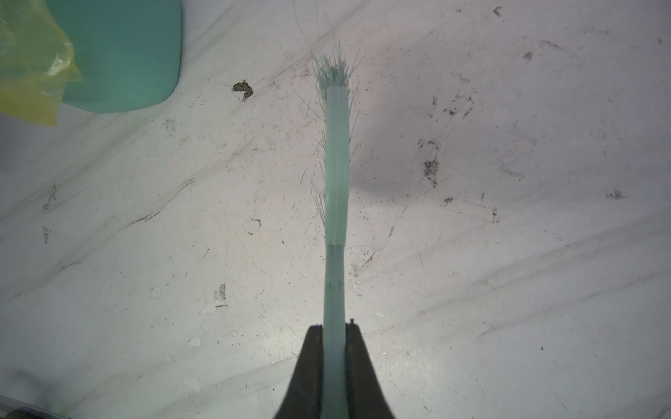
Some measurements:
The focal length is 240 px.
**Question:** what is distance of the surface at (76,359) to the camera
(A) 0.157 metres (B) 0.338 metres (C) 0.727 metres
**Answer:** B

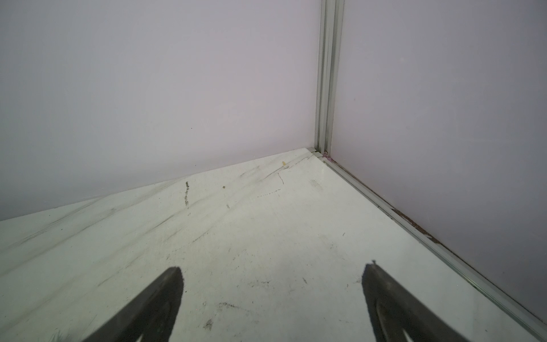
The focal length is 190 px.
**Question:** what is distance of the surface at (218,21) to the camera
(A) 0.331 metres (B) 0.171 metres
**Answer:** A

